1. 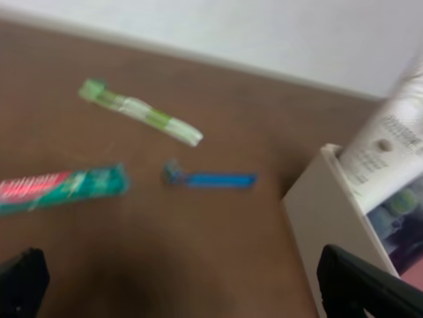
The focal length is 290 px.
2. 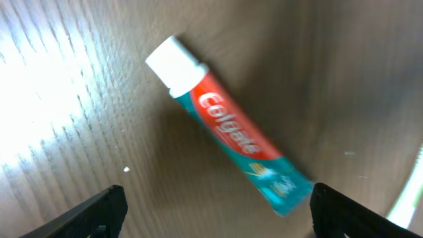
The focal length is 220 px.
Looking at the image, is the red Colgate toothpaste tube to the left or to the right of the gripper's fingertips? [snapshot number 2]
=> right
